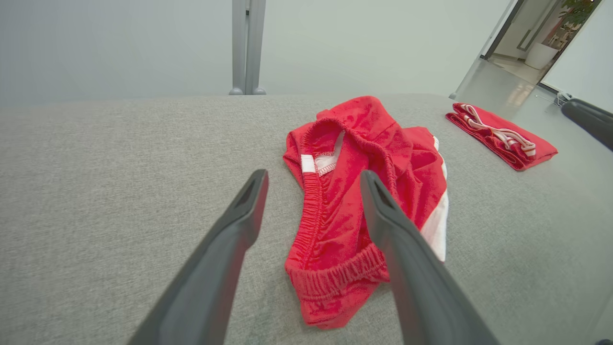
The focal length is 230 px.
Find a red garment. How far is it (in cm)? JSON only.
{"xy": [518, 146], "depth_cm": 40.1}
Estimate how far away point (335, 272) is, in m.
0.15
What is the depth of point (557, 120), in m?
2.14
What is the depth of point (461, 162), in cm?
35.3
